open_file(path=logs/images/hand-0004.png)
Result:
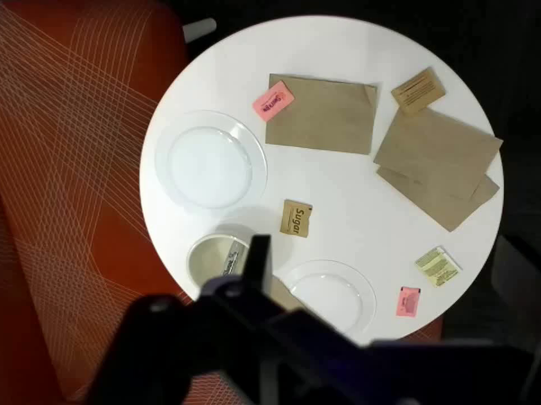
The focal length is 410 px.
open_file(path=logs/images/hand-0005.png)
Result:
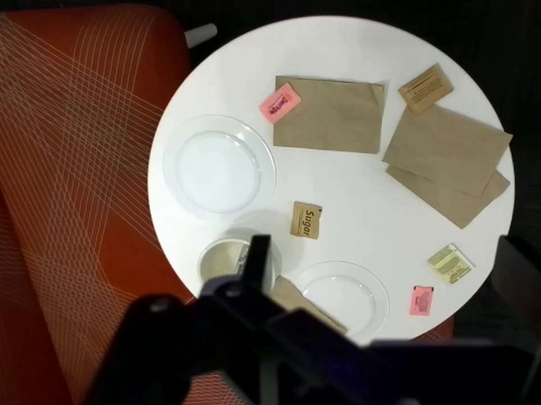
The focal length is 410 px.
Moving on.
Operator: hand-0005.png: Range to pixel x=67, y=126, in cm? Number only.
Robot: 97.9
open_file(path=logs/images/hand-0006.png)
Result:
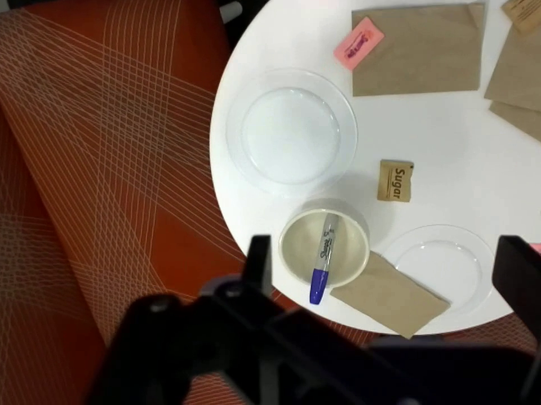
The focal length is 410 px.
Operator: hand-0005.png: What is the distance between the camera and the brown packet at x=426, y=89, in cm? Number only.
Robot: 58.8
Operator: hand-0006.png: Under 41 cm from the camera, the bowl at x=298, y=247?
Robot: no
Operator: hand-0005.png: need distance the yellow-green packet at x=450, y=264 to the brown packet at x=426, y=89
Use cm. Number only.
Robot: 30.5
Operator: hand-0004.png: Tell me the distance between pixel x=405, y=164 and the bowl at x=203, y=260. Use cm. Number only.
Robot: 38.0
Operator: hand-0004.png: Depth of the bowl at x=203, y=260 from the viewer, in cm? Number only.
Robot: 74.2
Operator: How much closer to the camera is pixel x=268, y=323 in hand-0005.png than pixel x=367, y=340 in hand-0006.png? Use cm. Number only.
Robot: 76.0
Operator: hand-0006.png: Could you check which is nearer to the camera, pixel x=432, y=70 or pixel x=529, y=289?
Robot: pixel x=529, y=289
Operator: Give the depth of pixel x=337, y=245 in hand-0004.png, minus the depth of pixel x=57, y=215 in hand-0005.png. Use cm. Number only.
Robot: -35.6
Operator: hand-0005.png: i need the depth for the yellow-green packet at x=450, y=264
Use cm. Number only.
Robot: 69.5
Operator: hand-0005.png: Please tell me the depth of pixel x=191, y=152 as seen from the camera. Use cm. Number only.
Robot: 68.2
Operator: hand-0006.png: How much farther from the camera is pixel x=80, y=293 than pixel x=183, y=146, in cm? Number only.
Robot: 16.3
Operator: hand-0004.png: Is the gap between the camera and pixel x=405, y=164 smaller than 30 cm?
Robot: no
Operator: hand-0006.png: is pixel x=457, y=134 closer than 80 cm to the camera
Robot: yes
